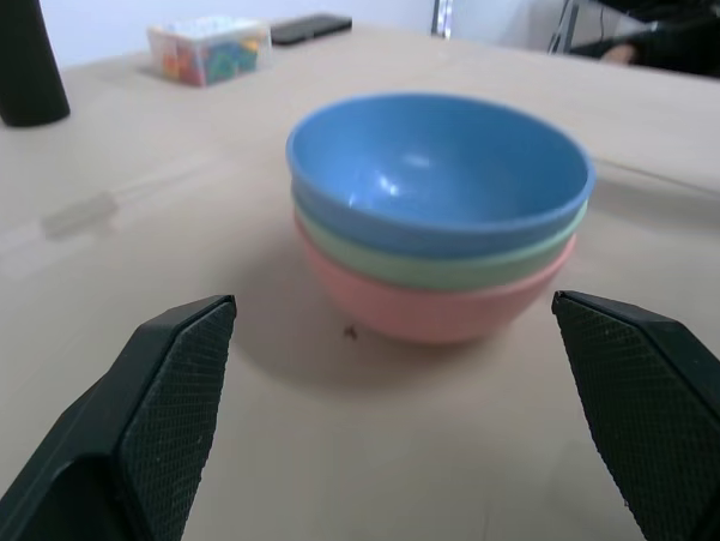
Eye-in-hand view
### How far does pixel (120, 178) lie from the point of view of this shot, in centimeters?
39.6 centimeters

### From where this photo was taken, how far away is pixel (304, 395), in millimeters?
220 millimeters

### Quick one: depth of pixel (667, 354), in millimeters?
70 millimeters

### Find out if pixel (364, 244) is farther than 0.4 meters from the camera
no

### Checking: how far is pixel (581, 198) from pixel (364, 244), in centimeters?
8.9 centimeters

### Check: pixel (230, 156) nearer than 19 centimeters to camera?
no

